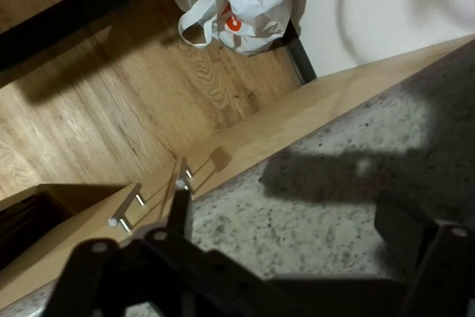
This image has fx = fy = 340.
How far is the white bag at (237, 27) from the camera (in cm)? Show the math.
Real size ≈ 25.6 cm
Edge pixels: (178, 27), (286, 27)
Apparent size = 286 − 178 = 108 px
Depth = focal length × real size ÷ apparent size = 340 × 25.6 ÷ 108 = 80.6 cm
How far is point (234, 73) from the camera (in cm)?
106.6
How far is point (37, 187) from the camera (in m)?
1.039
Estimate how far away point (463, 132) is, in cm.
24.8
